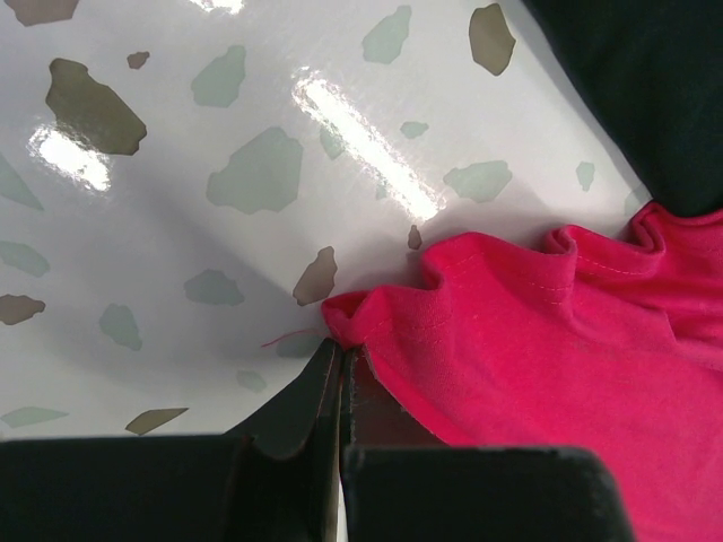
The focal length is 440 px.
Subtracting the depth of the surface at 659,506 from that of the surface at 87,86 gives -16 cm.
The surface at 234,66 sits 11 cm from the camera.
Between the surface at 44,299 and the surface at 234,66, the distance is 8 cm.
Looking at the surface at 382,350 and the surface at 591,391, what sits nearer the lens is the surface at 382,350.
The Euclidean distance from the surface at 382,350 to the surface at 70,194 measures 10 cm.
